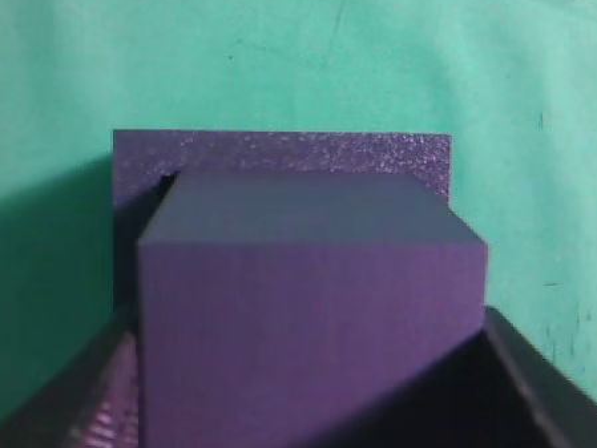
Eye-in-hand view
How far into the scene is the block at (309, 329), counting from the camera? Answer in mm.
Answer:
It's about 96 mm away.
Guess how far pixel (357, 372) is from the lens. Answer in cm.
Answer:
Roughly 9.9 cm.
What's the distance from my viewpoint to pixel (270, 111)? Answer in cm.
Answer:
The camera is 23.2 cm from pixel (270, 111).
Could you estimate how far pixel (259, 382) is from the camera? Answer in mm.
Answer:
98 mm, roughly.
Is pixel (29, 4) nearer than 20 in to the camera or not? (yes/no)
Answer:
yes
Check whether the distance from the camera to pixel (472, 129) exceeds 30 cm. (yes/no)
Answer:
no
